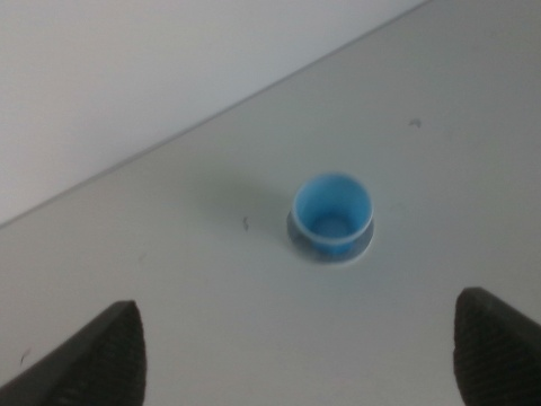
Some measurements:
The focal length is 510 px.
What's the along-axis gap between the gripper tips and the cup at x=331, y=214? I need it in mm. Leave out the unit. -> 393
What's the sideways correction so the jaws line up with the cup at x=331, y=214? I need it in mm. -> right 43
